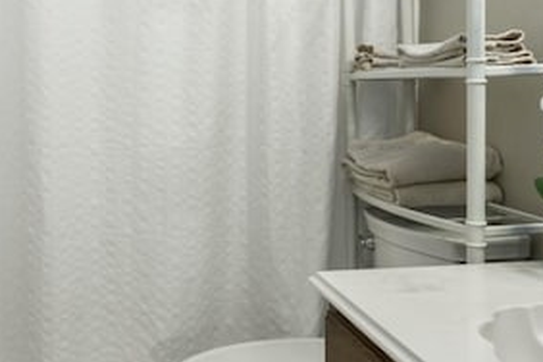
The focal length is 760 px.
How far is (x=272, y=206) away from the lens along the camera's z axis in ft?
6.97

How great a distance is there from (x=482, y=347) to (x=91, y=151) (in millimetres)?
1359

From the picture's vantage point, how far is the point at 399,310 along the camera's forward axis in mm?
1065

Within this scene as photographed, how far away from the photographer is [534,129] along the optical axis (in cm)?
161

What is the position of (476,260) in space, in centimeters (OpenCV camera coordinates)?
(38, 15, 142)

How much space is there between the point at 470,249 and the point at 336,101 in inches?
31.9

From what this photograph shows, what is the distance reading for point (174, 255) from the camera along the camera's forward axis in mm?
2108

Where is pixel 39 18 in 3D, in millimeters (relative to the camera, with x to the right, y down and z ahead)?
(-602, -424, 1957)

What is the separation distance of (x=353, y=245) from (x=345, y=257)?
0.04m

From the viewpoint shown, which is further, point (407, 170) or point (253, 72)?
point (253, 72)

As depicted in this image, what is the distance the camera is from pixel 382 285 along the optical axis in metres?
1.20

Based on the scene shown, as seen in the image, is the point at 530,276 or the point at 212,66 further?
the point at 212,66

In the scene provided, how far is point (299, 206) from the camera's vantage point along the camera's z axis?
2.14 metres

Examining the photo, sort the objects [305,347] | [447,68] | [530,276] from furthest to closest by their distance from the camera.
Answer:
[305,347]
[447,68]
[530,276]

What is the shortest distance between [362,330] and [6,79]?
1.31 metres

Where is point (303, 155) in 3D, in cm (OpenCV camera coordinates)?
(9, -7, 214)

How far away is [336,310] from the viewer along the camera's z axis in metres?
1.24

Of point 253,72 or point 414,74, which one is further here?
point 253,72

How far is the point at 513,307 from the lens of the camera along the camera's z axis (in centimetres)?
106

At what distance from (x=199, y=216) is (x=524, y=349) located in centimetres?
121

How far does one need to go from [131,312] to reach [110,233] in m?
0.22

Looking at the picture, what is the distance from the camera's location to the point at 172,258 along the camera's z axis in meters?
2.11

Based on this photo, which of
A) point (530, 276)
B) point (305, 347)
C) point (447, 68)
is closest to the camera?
point (530, 276)
